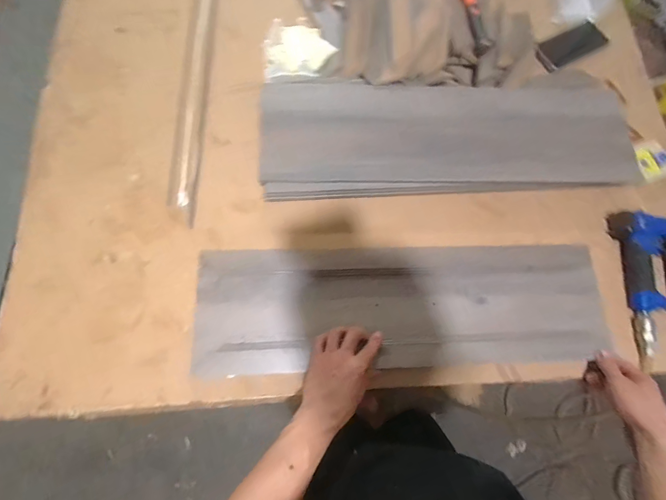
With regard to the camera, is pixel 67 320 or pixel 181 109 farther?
pixel 181 109

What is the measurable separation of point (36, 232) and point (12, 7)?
119.6cm

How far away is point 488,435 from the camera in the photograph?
1287mm

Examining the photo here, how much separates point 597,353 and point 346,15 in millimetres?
743

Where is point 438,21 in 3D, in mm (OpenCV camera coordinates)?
(195, -423, 584)

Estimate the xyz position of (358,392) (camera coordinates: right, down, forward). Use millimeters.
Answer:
(33, 190, 417)

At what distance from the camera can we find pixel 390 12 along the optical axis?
0.573 meters

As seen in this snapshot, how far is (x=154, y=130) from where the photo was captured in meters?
0.565

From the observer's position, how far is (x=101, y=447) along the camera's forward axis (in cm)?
126.5

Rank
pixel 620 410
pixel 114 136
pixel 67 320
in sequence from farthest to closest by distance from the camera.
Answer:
1. pixel 114 136
2. pixel 67 320
3. pixel 620 410

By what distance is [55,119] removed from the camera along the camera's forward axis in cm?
54.2

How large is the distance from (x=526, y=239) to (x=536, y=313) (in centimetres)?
13.1

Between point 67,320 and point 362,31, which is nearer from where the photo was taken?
point 67,320

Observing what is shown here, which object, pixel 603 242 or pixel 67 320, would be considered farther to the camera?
pixel 603 242

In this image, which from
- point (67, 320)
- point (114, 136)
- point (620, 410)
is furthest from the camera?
point (114, 136)

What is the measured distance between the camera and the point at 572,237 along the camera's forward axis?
555 millimetres

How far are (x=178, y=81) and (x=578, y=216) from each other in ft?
2.546

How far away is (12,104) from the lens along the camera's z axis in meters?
1.167

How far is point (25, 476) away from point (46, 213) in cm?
128.6

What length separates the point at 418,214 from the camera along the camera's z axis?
0.588 m

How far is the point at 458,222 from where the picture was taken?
576 millimetres

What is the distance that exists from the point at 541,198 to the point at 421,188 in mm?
222

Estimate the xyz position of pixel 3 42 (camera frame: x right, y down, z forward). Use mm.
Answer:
(-1165, -732, 1110)
